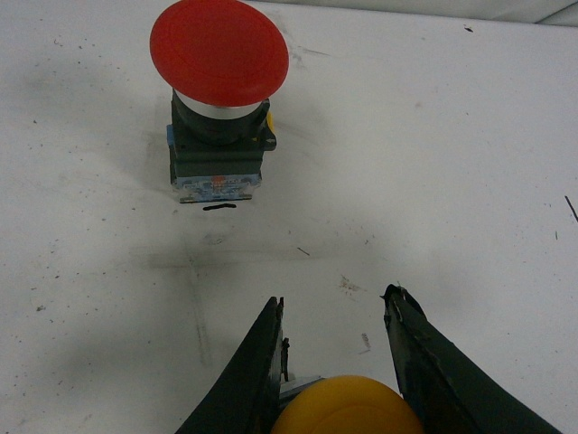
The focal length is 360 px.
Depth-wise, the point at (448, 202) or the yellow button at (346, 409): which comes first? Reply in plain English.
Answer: Comparing the point at (448, 202) and the yellow button at (346, 409), the smaller distance from the camera belongs to the yellow button at (346, 409).
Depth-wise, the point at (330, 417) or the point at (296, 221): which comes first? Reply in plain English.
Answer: Comparing the point at (330, 417) and the point at (296, 221), the smaller distance from the camera belongs to the point at (330, 417).
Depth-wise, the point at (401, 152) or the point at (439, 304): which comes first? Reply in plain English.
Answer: Comparing the point at (401, 152) and the point at (439, 304), the smaller distance from the camera belongs to the point at (439, 304).
